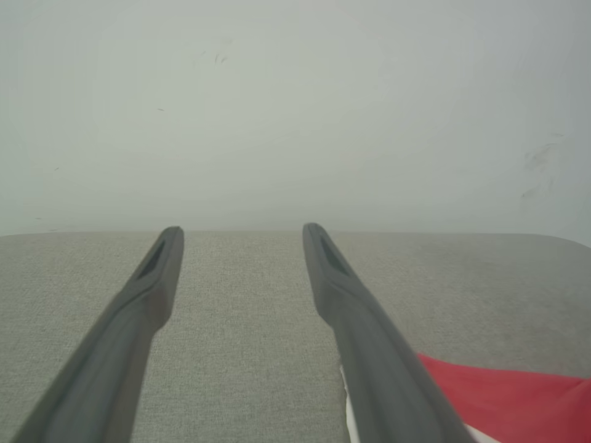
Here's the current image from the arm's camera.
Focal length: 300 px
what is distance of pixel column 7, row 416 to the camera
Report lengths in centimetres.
19.2 cm
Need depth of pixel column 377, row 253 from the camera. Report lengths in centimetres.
46.2 cm
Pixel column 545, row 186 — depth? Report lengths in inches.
31.1 in
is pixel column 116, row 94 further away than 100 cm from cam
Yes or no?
no
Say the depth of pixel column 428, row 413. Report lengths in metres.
0.054 m
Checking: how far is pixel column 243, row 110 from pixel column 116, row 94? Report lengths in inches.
9.0 in
